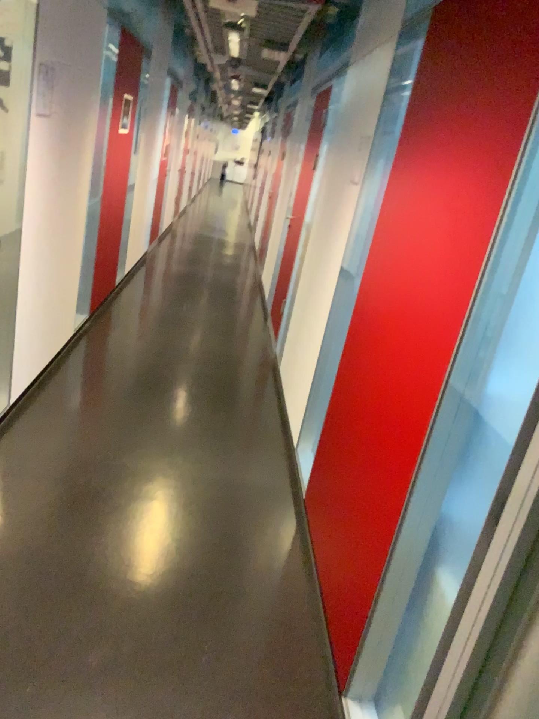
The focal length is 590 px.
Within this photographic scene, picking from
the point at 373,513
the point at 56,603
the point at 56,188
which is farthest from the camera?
the point at 56,188

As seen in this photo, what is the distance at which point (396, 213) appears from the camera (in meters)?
2.08

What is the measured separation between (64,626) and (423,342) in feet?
4.71

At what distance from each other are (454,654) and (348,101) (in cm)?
290

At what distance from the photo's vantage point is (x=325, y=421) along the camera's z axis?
252 centimetres

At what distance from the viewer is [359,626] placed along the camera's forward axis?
1.73 m

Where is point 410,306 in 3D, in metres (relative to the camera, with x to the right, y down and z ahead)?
(0.42, -0.13, 1.75)

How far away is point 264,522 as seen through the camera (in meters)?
2.68

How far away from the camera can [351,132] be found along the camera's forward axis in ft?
9.76

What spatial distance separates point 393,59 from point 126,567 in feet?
7.68

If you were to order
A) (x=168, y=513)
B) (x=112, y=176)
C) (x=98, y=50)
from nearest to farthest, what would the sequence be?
(x=168, y=513) < (x=98, y=50) < (x=112, y=176)

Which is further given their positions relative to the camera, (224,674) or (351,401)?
(351,401)

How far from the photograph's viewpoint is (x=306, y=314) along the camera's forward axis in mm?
3387

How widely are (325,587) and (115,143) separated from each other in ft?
12.5

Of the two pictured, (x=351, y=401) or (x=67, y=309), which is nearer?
(x=351, y=401)

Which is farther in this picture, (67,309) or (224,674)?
(67,309)

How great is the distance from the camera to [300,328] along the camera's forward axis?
337cm

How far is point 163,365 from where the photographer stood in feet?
14.0

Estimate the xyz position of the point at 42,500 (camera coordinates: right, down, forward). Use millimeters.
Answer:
(-952, 623, 2494)

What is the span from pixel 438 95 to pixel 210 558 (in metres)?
1.86

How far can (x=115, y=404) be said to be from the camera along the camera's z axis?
11.5 ft

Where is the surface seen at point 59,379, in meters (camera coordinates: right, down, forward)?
(-1.29, 0.17, 3.64)

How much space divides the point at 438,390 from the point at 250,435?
2143 millimetres
